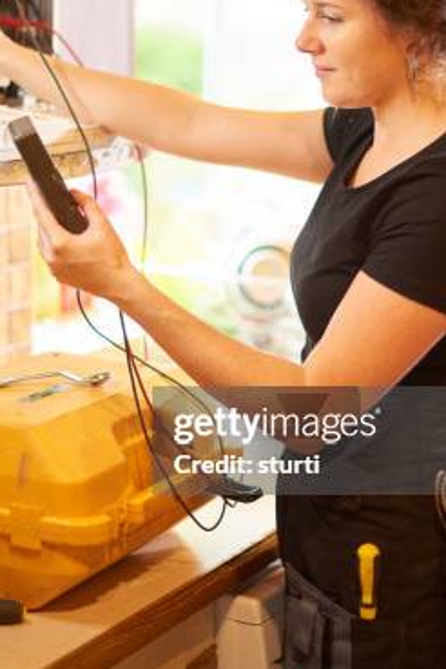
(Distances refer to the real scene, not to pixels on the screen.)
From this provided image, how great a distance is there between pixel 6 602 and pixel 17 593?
0.11 ft

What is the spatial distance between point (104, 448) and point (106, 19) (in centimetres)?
82

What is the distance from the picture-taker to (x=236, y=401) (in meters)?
1.62

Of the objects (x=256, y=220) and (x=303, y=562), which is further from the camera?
(x=256, y=220)

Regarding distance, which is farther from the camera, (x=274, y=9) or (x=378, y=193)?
(x=274, y=9)

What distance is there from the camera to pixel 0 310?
2.28 metres

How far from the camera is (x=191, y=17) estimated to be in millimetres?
3487

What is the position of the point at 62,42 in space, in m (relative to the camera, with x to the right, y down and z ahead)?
(-0.22, -0.40, 2.02)

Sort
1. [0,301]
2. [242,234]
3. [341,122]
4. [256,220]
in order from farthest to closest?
[256,220] → [242,234] → [0,301] → [341,122]

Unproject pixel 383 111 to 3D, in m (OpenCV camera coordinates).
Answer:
(0.18, -0.25, 1.65)

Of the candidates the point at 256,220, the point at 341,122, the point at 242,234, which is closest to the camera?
the point at 341,122

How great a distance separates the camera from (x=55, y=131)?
176 centimetres

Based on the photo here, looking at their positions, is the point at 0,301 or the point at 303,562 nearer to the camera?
the point at 303,562

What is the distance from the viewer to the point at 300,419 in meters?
1.64

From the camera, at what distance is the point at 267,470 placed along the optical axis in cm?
208

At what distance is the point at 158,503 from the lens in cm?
171

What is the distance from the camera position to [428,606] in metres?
1.68

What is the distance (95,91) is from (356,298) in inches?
22.6

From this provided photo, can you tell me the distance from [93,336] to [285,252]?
0.41 meters

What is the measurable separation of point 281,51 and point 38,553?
2366mm

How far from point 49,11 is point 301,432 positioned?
28.5 inches

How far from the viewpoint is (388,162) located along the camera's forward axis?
5.36 feet

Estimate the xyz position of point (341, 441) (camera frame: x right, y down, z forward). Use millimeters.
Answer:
(136, 122, 1691)
